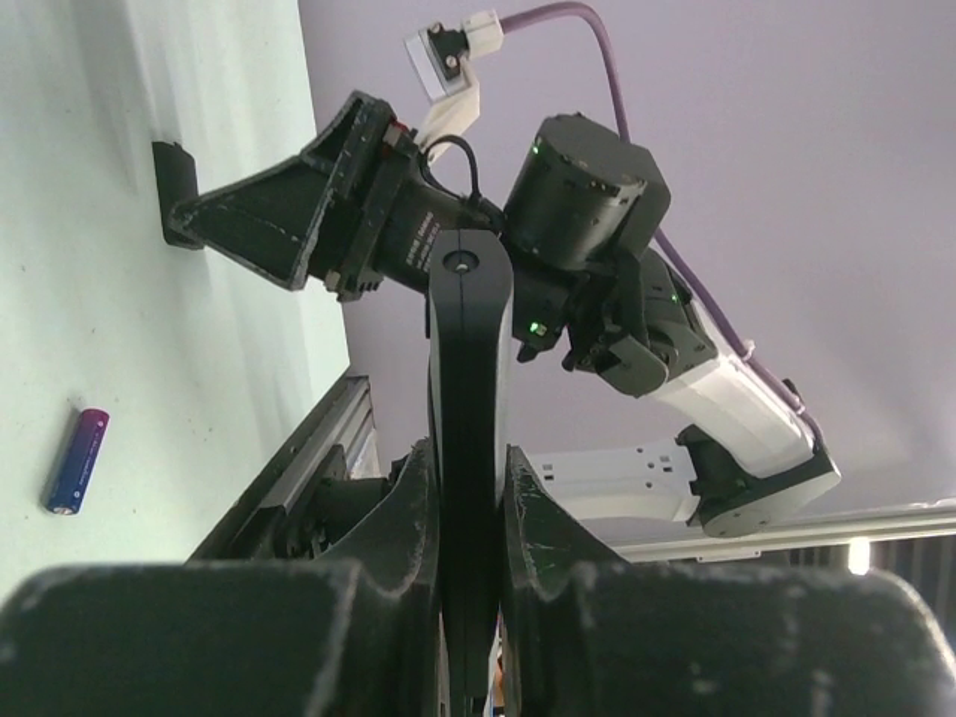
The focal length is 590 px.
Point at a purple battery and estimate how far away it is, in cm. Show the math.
Location: (67, 492)
Opposite edges: (59, 513), (99, 412)
Size in the image = √((99 - 59)² + (513 - 412)²) = 109 px
Real size ≈ 4.3 cm
Depth = focal length · real size / size in the image = 590 · 4.3 / 109 = 23.3 cm
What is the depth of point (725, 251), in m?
0.80
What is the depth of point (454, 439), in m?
0.09
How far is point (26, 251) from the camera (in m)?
0.22
